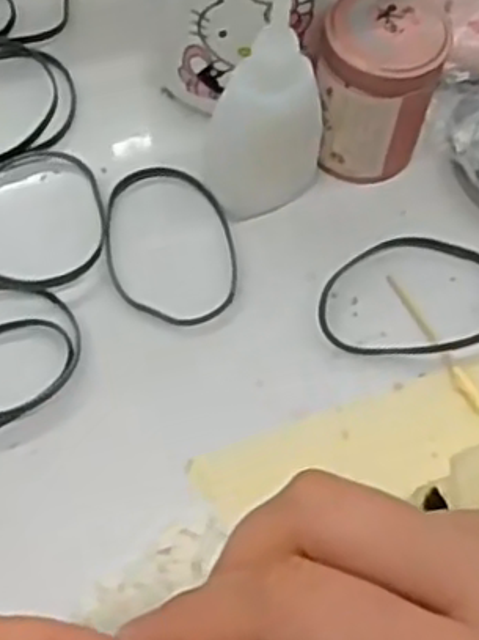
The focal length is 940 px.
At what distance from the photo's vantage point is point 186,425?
0.326 meters

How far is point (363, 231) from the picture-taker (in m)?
0.361

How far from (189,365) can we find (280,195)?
0.076 meters

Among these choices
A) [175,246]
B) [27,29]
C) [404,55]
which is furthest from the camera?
[27,29]

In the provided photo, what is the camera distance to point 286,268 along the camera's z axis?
350mm

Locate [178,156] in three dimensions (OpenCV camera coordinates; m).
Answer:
(-0.024, -0.065, 0.370)

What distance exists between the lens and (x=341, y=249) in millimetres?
357

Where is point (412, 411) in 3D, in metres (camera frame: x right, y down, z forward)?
(0.059, 0.031, 0.330)

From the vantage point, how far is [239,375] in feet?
1.092

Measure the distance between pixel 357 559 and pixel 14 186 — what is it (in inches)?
8.84

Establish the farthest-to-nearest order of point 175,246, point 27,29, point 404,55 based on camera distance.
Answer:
point 27,29
point 175,246
point 404,55

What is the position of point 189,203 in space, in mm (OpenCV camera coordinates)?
(-19, -45, 361)

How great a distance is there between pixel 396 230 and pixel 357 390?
0.068 metres

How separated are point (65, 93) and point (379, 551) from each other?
25.4 cm

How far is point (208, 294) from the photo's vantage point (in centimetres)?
34.4

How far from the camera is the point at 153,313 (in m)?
0.339

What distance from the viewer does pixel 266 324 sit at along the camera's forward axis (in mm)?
341

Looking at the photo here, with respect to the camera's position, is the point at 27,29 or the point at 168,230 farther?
the point at 27,29

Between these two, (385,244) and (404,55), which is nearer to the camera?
(404,55)

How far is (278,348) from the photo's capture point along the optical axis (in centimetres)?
33.7

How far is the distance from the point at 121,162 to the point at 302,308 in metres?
0.093

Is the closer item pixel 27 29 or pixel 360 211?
pixel 360 211
